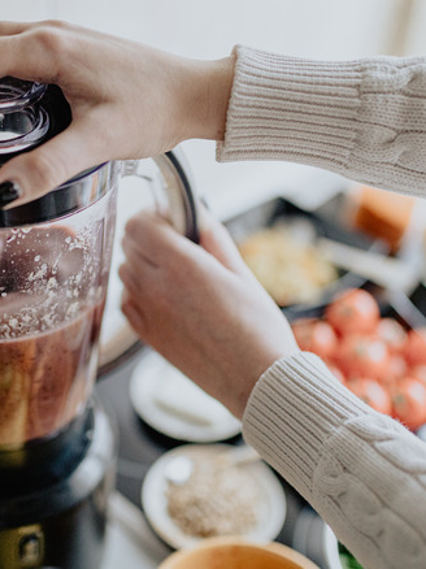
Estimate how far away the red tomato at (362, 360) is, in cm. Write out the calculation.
Endpoints: (335, 357), (390, 357)
Actual size ≈ 7.2 cm
Size in the image = 390 - 335 = 55 px
Focal length ≈ 790 px
Distance = focal length * actual size / size in the image = 790 * 7.2 / 55 = 103.4 cm
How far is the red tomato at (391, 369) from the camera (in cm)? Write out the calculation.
Endpoints: (403, 356), (382, 385)
Actual size ≈ 4.6 cm
Size in the image = sqrt((403 - 382)^2 + (385 - 356)^2) = 36 px
Distance = focal length * actual size / size in the image = 790 * 4.6 / 36 = 100.9 cm
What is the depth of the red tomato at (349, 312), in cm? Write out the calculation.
Endpoints: (324, 313), (380, 313)
Actual size ≈ 7.6 cm
Size in the image = 380 - 324 = 56 px
Distance = focal length * actual size / size in the image = 790 * 7.6 / 56 = 107.2 cm
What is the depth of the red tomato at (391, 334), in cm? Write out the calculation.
Endpoints: (378, 321), (404, 345)
Actual size ≈ 4.9 cm
Size in the image = sqrt((404 - 378)^2 + (345 - 321)^2) = 35 px
Distance = focal length * actual size / size in the image = 790 * 4.9 / 35 = 110.6 cm
